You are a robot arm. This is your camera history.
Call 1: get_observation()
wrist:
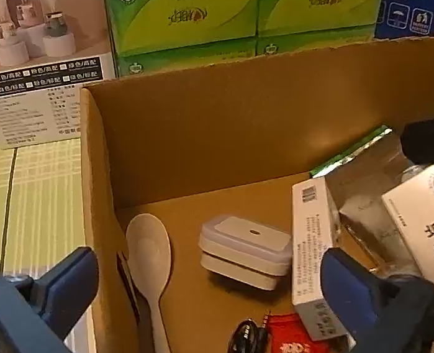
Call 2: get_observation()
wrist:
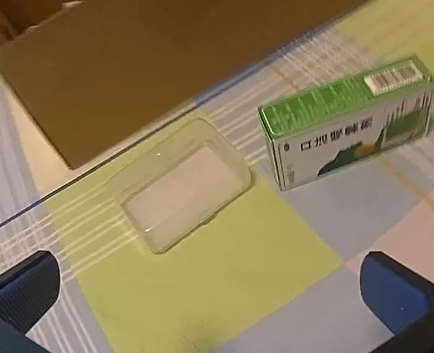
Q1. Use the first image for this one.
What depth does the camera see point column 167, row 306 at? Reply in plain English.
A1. It's 0.325 metres away.

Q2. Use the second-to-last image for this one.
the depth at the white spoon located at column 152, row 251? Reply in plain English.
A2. Looks like 0.342 metres.

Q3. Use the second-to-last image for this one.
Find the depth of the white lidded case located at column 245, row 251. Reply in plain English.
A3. The white lidded case located at column 245, row 251 sits about 0.297 metres away.

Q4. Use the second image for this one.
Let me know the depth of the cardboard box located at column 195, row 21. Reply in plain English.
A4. The depth is 0.317 metres.

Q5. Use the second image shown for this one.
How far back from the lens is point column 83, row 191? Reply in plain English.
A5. Looks like 0.343 metres.

